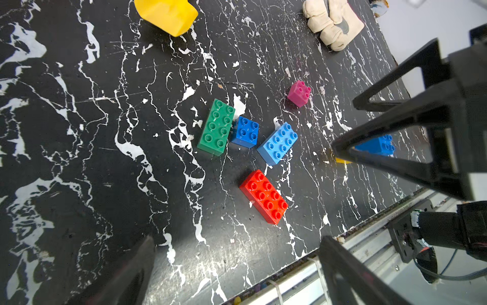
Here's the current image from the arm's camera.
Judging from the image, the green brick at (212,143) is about 0.06 m long.
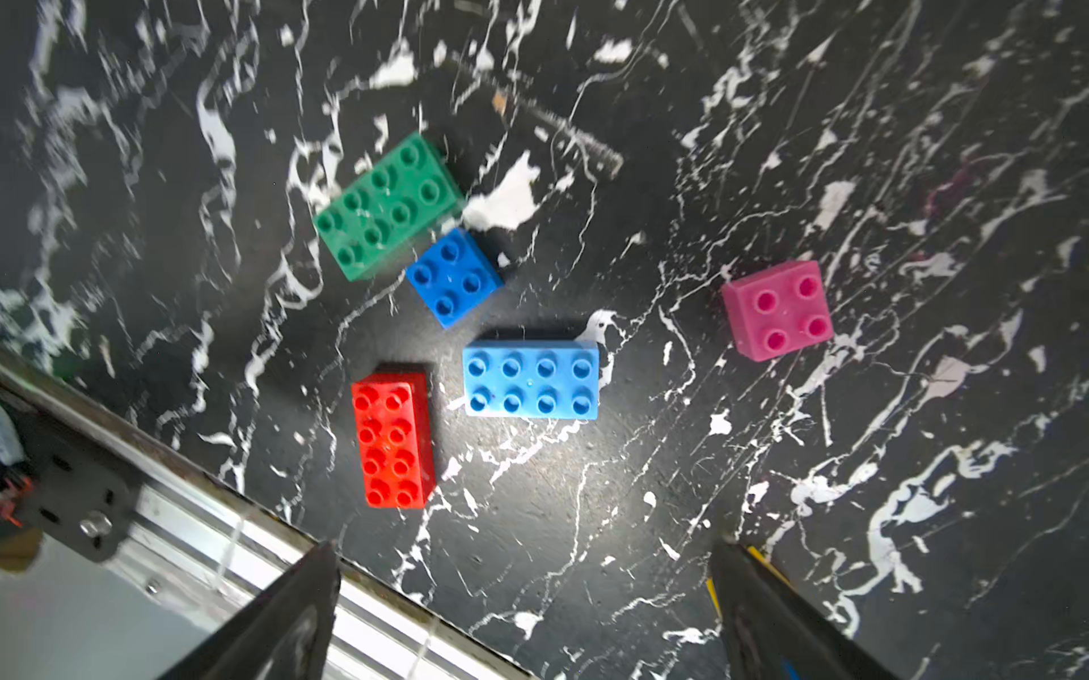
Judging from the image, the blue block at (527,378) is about 0.06 m long.
